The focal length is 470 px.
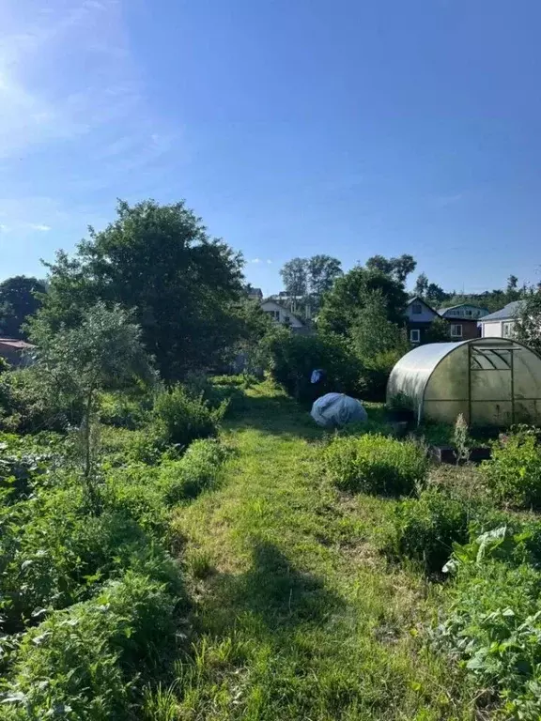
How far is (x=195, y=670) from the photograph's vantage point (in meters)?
2.80

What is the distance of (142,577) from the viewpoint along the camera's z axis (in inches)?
128

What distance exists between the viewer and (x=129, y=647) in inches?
112

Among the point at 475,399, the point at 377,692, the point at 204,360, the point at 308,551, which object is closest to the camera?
the point at 377,692

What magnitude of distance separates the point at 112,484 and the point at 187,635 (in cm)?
236

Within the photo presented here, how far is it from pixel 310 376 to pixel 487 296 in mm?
72745

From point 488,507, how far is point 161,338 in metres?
13.8

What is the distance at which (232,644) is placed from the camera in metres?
3.03

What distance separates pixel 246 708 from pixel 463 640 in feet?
4.25

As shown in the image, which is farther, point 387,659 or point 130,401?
point 130,401

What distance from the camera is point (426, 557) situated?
4.19 meters

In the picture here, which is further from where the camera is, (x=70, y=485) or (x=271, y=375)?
(x=271, y=375)

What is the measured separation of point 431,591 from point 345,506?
2.12m

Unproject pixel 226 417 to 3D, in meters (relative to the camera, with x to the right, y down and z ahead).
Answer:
(-1.24, 1.62, 13.36)

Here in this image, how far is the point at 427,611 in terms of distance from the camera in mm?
3434

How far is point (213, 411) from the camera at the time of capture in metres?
10.4

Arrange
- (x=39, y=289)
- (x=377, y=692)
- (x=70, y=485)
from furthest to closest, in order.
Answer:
(x=39, y=289) > (x=70, y=485) > (x=377, y=692)

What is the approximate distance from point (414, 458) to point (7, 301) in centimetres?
5418

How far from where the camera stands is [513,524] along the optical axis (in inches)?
165

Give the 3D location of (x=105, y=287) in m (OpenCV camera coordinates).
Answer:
(-5.83, -2.57, 16.58)

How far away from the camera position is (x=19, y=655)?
272 centimetres

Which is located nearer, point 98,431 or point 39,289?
point 98,431

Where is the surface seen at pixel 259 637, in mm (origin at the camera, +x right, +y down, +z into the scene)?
(-72, 1842, 3113)
